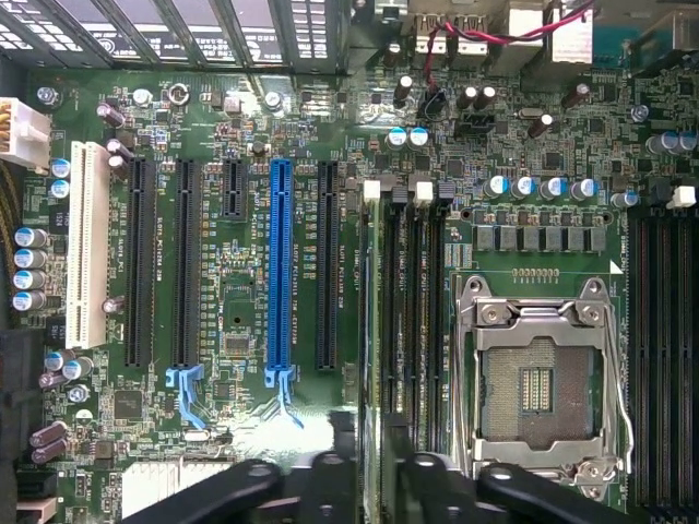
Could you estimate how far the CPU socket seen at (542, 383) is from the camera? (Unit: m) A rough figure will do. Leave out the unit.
0.19
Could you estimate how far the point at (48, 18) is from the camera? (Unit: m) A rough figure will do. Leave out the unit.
0.16
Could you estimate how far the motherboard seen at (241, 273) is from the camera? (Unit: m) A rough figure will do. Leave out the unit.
0.19
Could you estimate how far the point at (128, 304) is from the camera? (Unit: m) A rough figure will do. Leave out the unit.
0.18
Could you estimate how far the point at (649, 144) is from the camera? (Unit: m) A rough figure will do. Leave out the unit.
0.20
